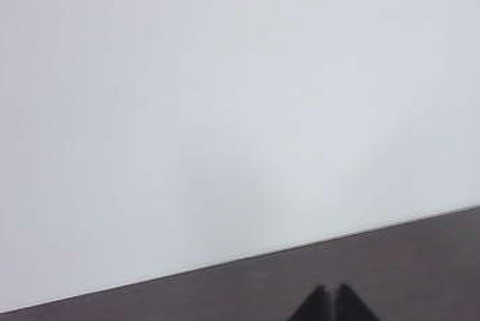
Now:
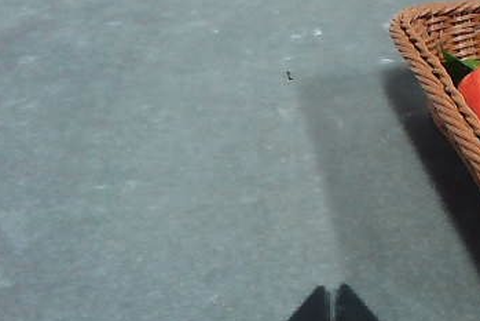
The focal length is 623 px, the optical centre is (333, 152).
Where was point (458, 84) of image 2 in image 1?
out of view
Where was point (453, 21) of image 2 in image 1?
out of view
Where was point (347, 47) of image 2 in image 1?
out of view
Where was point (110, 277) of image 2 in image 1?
out of view
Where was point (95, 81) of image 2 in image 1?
out of view
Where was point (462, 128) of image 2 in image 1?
out of view
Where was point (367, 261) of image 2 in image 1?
out of view
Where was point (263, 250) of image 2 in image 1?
out of view
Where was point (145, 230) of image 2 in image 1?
out of view
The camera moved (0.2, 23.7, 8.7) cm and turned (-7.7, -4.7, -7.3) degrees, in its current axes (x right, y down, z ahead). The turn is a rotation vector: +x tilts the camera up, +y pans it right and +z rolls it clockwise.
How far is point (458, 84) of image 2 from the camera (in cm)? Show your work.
Same point in image 1: out of view, so can't triangulate
Depth ≈ 36.8 cm
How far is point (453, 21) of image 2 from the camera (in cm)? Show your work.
Same point in image 1: out of view, so can't triangulate
Depth ≈ 42.6 cm
